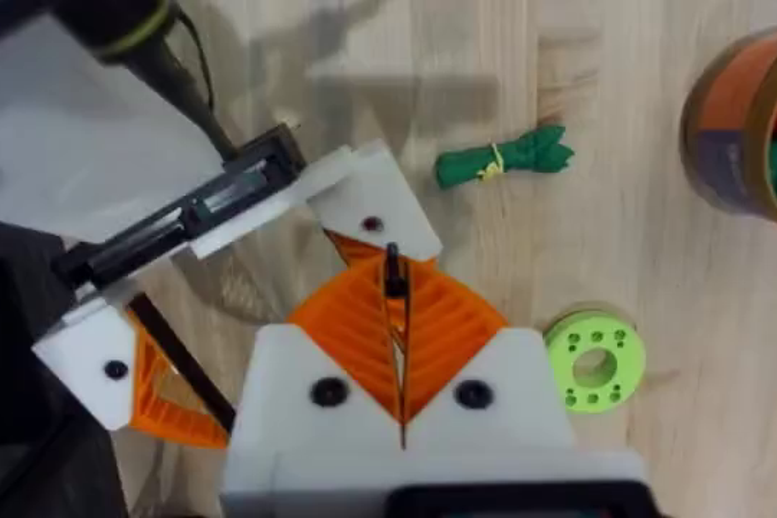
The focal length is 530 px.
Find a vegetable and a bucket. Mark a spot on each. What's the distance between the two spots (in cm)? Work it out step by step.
Vegetable: at (505, 158), depth: about 37.8 cm
Bucket: at (727, 117), depth: about 34.2 cm
Difference across the image: about 13.8 cm
Depth difference = 37.8 - 34.2 = 3.6 cm
Straight-line distance = sqrt(difference across the image^2 + depth difference^2) = sqrt(13.8^2 + 3.6^2) = 14.3 cm
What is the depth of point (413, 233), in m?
0.23
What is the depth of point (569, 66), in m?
0.38
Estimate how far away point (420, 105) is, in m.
0.38
